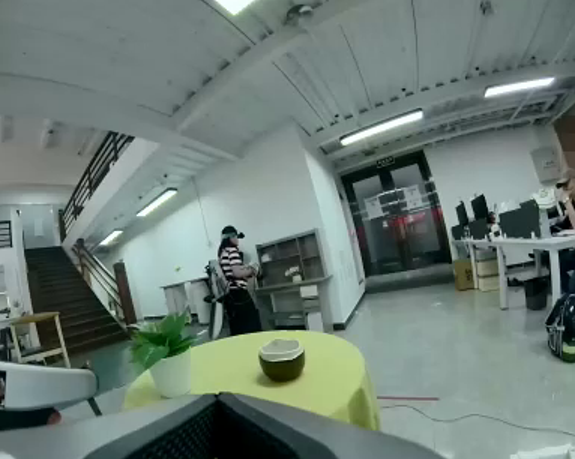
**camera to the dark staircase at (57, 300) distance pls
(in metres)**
2.356 m

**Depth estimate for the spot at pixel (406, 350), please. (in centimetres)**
176.0 cm

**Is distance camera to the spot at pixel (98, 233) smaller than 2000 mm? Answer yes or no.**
no

